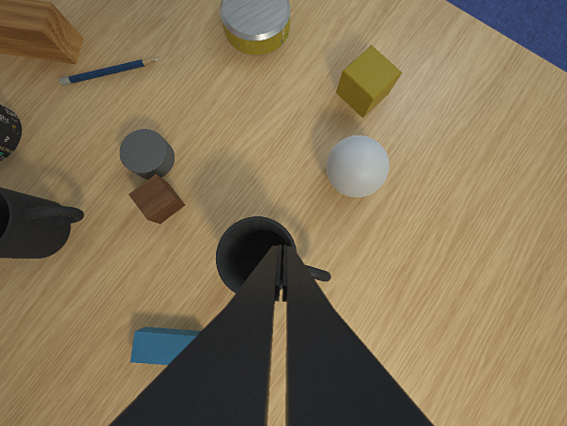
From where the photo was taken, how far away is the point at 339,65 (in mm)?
389

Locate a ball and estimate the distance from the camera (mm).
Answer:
(357, 166), 301 mm

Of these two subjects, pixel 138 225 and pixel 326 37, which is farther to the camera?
pixel 326 37

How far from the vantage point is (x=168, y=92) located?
1.255 ft

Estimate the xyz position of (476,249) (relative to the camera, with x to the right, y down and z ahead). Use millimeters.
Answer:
(222, 42, 352)

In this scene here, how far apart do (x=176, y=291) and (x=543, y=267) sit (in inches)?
16.42

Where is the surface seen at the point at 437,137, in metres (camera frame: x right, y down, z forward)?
(0.189, -0.092, 0.373)

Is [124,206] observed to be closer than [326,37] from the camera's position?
Yes

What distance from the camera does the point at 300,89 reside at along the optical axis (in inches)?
15.09

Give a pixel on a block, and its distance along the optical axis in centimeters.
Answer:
(157, 199), 32.5 centimeters

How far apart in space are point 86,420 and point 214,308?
16.9 cm

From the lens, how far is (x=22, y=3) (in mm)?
339

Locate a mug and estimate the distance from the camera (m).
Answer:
[253,250], 0.348 m

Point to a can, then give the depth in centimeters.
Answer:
(255, 17), 36.0 centimeters

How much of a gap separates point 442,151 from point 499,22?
59.57 inches

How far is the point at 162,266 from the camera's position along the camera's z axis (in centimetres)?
34.9

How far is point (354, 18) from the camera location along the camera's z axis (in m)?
0.40

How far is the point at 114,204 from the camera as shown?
36.0cm

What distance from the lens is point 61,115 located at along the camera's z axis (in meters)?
0.38

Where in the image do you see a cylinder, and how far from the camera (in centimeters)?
[146,153], 34.0 centimeters

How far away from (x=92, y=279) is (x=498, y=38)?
1.909 ft

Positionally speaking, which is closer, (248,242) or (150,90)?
(248,242)
